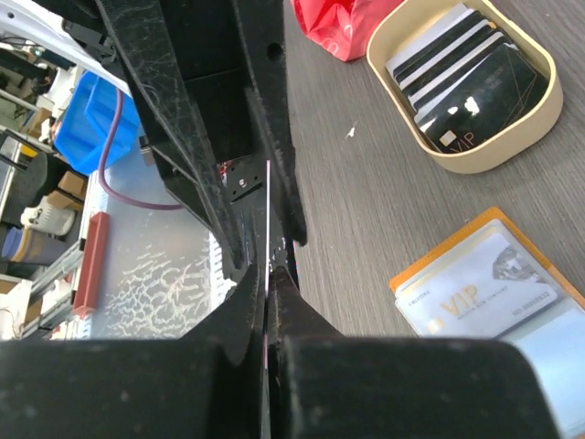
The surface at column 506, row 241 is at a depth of 270 mm.
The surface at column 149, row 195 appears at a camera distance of 711 mm.
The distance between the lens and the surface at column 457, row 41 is 353 mm.
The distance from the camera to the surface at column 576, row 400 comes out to 231 mm.
